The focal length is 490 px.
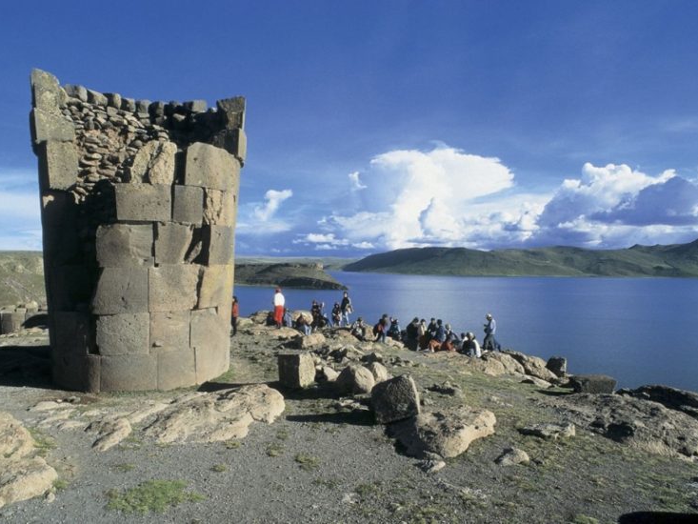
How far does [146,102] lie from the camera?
1208 cm

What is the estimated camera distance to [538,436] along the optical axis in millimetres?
7326

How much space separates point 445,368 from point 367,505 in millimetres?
8332

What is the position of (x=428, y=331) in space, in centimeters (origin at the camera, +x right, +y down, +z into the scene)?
(312, 273, 1942)

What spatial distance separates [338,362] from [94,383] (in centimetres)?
532

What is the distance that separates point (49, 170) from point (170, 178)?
283 centimetres

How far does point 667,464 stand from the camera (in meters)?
6.87

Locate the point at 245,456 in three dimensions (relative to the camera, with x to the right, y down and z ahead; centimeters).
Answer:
(-137, 256, 646)

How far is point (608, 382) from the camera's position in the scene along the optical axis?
12352mm

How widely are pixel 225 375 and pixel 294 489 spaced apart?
19.0ft

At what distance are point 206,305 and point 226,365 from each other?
1.78 m

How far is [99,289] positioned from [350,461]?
19.4ft

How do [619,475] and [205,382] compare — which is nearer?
[619,475]

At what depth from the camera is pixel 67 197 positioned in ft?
34.3

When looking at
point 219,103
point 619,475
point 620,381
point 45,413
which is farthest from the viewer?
point 620,381

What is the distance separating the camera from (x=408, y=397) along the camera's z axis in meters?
7.66

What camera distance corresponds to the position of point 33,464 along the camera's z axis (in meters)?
5.54

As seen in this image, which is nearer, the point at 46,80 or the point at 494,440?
the point at 494,440

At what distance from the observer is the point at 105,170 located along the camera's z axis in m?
11.3

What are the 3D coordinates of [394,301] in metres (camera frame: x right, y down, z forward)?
(7.36, 6.39, 79.29)

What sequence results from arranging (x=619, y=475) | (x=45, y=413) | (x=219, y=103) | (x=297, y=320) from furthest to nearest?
(x=297, y=320) > (x=219, y=103) > (x=45, y=413) > (x=619, y=475)

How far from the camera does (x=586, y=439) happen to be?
7474 mm

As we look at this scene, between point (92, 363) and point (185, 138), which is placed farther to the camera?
point (185, 138)
